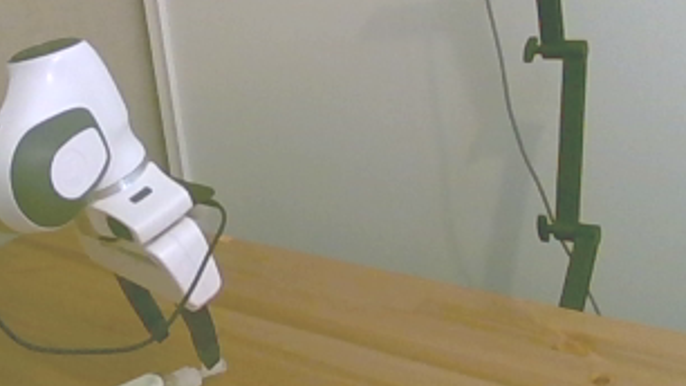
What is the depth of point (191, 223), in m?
0.778
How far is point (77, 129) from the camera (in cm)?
71.4
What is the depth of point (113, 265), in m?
0.884
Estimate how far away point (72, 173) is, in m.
0.704
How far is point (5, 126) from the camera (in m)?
0.709
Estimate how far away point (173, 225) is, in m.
0.765
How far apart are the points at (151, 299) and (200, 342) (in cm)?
9.5
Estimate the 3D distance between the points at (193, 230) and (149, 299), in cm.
17.1
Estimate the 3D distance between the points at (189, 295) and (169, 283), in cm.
3.0
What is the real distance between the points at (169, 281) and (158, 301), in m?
0.139
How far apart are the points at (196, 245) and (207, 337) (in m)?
0.121
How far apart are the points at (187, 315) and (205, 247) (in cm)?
8.3
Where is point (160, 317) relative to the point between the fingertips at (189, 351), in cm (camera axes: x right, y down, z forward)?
-3.1, -2.9, 2.3
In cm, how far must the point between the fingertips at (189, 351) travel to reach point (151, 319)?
5.2
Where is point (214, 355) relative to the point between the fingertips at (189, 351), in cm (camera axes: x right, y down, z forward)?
2.5, -0.8, -4.5
